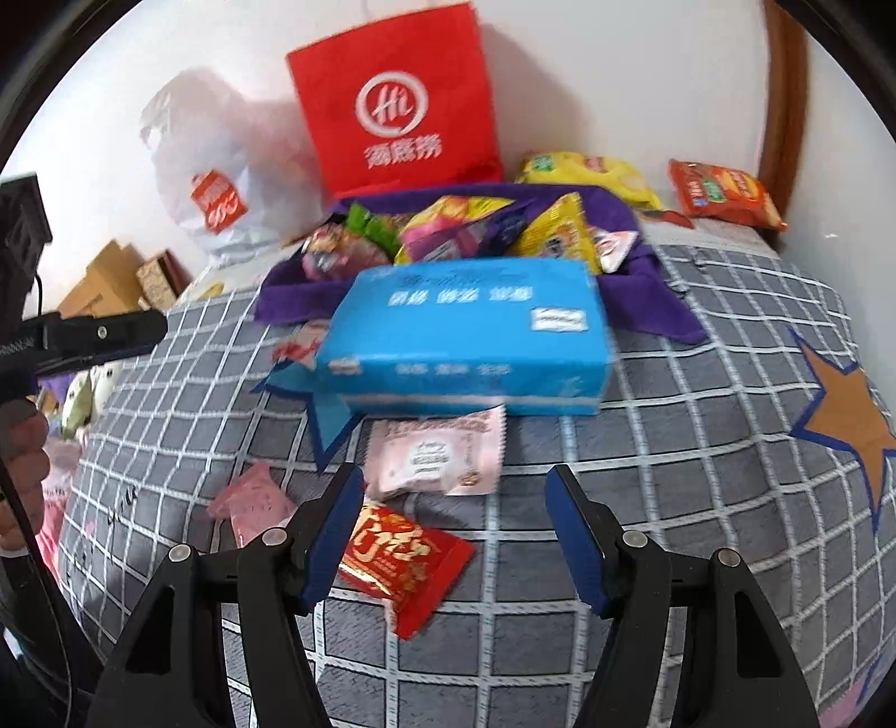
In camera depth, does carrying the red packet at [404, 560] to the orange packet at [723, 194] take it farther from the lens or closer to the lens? Farther.
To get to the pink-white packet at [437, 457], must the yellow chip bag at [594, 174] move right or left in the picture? Left.
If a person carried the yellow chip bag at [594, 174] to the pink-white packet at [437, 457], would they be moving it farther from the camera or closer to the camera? Closer.
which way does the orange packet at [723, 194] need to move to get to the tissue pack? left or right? Left.
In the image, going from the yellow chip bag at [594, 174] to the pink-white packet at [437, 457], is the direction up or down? Down.
